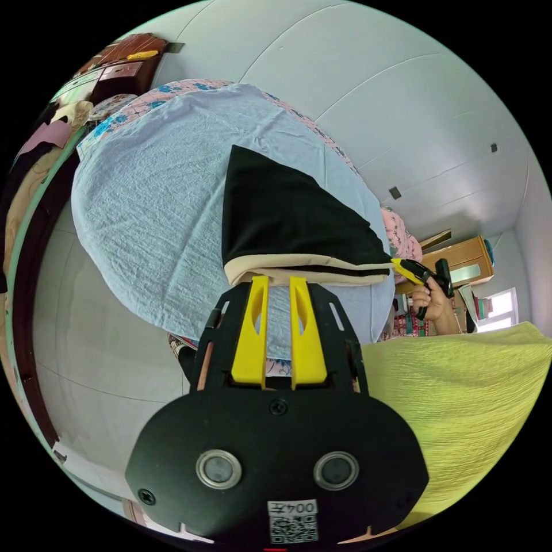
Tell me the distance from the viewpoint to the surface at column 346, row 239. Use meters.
It's 0.487 meters away.
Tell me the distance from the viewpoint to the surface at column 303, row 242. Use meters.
It's 0.372 meters away.
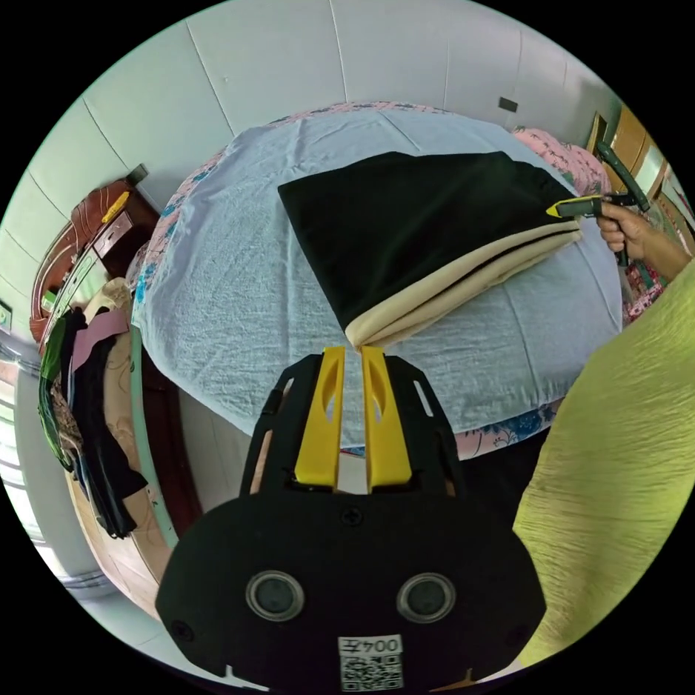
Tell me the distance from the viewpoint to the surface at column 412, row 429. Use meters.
It's 0.074 meters away.
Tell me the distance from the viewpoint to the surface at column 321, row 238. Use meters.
It's 0.290 meters away.
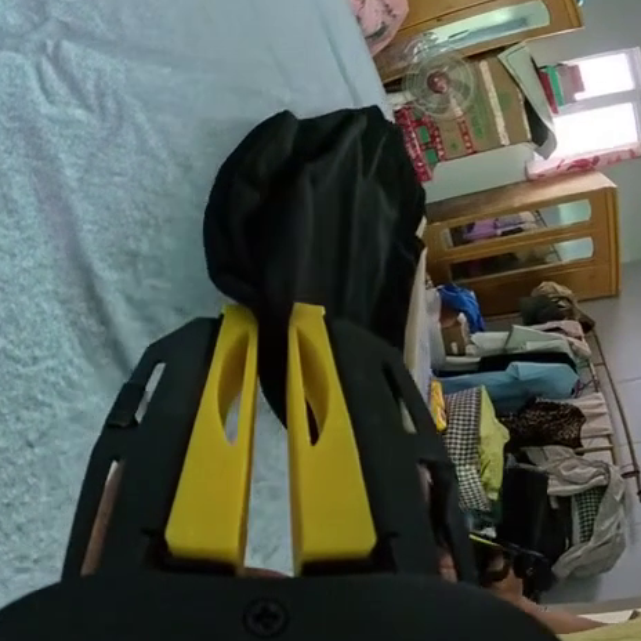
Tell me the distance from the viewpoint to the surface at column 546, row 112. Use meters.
It's 2.324 meters away.
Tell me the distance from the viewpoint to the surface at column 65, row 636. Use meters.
It's 0.037 meters away.
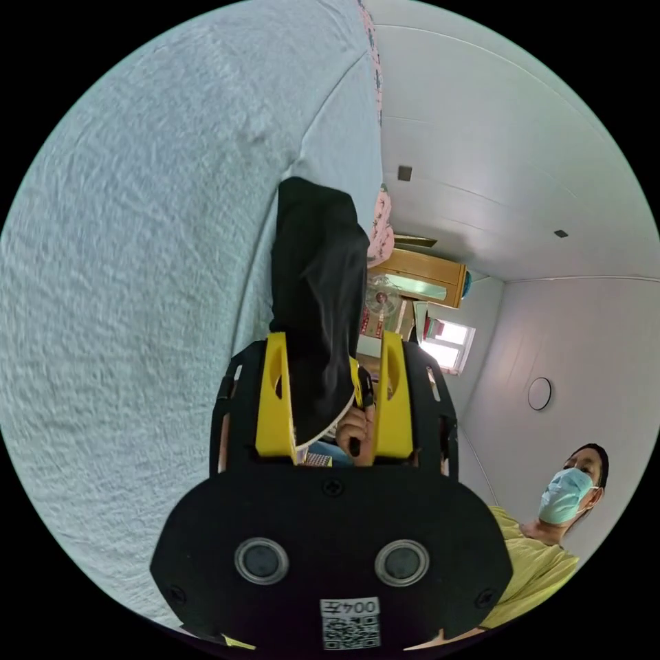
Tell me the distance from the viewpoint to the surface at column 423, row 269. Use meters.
It's 2.604 meters away.
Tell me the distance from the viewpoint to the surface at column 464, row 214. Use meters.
It's 1.359 meters away.
